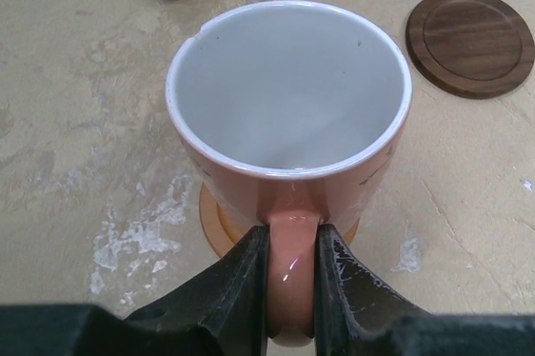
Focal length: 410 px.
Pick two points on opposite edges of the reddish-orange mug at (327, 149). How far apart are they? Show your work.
Real size ≈ 6.8 cm
Edges: (217, 199), (406, 114)
Size in the image = sqrt((406 - 217)^2 + (199 - 114)^2) = 207 px
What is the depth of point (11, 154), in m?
0.237
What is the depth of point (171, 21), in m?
0.279
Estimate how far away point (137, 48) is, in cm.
27.0
